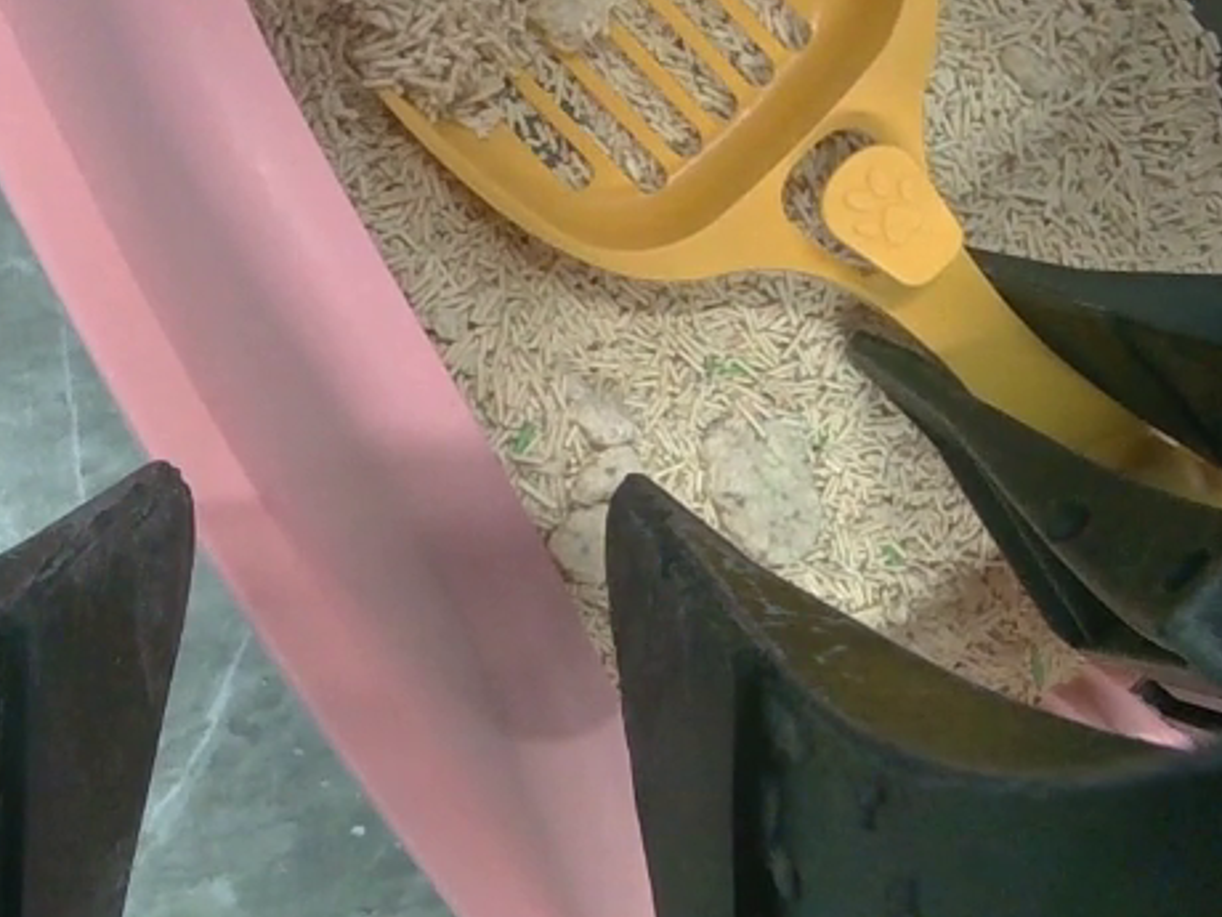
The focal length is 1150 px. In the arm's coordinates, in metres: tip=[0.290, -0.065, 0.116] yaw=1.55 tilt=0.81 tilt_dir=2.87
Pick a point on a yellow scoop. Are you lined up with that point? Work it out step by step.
Yellow scoop: pixel (702, 54)
Spot straight below the gripper: (396, 487)
Error right in the picture ≈ 0.088 m
Error up in the picture ≈ 0.073 m
Picture right, in the arm's axes = (cos(yaw), sin(yaw)) = (cos(1.55), sin(1.55)) = (0.021, 1.000)
Picture up, in the arm's axes = (-sin(yaw), cos(yaw)) = (-1.000, 0.021)
Move = error right × picture right + error up × picture up = 0.088 × (0.021, 1.000) + 0.073 × (-1.000, 0.021) = (-0.071, 0.090) m
Goal = tip + move = (0.290, -0.065) + (-0.071, 0.090) = (0.219, 0.025) m
Length of the move = √((-0.071)² + 0.090²) = 0.115 m
Lined up (within 0.02 m)? 0.115 ≥ 0.02, so no
